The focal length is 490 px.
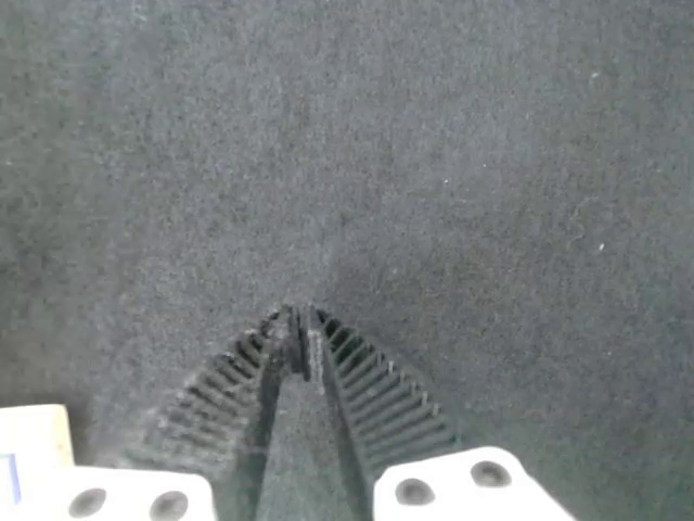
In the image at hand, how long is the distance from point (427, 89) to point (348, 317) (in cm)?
6.8

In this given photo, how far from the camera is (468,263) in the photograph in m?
0.141

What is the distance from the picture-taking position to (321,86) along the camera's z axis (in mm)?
136

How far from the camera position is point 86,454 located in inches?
5.58

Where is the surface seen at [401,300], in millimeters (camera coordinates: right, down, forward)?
(18, 14, 141)

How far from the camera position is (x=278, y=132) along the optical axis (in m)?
0.137

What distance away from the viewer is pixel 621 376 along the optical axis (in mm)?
145

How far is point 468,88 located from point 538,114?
0.021 m

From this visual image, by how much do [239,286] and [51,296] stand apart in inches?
2.05

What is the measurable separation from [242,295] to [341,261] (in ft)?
0.097

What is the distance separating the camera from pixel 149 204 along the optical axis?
137 mm

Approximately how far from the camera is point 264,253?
0.139 m

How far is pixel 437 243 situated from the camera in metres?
0.140

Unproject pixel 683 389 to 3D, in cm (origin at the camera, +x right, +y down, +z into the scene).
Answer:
(10.1, 4.0, 14.6)

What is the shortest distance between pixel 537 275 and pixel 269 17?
10.4 centimetres

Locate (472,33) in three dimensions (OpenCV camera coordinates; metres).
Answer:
(0.036, -0.061, 0.136)

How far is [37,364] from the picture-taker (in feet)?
0.458

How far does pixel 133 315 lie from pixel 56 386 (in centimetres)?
3.0
